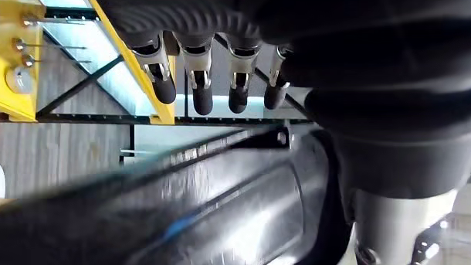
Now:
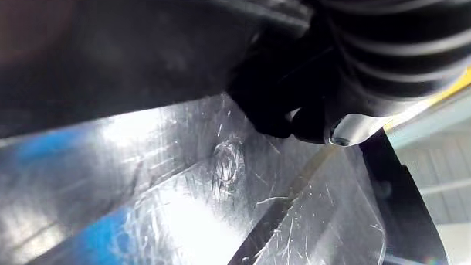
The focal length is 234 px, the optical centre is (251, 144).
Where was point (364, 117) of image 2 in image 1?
moved
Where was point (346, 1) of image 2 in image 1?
on the gripper
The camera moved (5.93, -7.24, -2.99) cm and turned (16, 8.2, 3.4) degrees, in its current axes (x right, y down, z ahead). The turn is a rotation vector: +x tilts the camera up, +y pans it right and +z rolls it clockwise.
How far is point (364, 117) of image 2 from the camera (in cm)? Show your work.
In image 1: it moved, so can't triangulate
Estimated depth: about 8.8 cm
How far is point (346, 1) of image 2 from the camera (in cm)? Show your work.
In image 1: it moves with the camera, so can't triangulate
Estimated depth: about 4.9 cm
